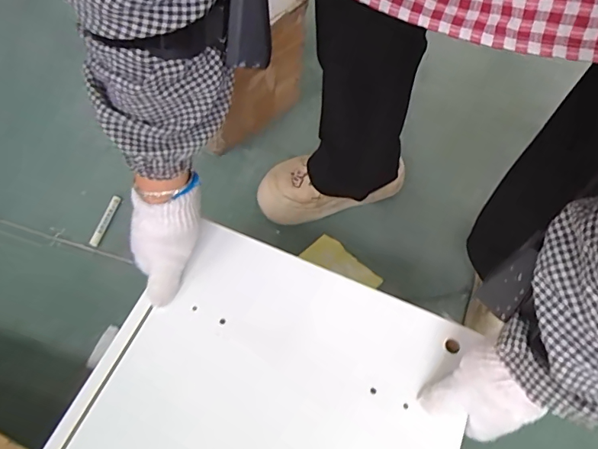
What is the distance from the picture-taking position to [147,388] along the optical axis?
0.426m

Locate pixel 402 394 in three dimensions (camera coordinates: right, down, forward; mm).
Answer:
(96, 158, 424)

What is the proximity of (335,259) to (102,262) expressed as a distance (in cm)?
37.7

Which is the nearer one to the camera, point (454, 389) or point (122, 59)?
point (122, 59)

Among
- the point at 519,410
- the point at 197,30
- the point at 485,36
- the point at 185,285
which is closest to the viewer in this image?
the point at 197,30

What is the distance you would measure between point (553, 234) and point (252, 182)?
2.081ft

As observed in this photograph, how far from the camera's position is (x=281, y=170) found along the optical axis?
2.503ft

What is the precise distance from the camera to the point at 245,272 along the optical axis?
483 millimetres

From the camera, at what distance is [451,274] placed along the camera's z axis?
30.50 inches

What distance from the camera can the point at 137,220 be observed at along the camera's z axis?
17.35 inches

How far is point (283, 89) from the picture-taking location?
858mm

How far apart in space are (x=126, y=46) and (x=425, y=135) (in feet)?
2.355

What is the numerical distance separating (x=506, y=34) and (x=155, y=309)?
0.420m

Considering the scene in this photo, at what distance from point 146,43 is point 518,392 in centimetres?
36.7

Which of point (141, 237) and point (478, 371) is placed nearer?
point (478, 371)

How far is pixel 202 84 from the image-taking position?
33.5cm

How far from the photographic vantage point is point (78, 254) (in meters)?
0.736

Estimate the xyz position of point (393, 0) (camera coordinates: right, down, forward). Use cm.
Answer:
(9.2, -21.6, 43.9)

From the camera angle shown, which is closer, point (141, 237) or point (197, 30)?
point (197, 30)

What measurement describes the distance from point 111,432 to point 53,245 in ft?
1.440

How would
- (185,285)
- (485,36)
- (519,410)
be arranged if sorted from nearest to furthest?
(519,410), (485,36), (185,285)

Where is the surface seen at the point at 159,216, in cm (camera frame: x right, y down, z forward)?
(-12.8, -0.7, 41.7)

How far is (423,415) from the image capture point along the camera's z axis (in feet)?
1.356
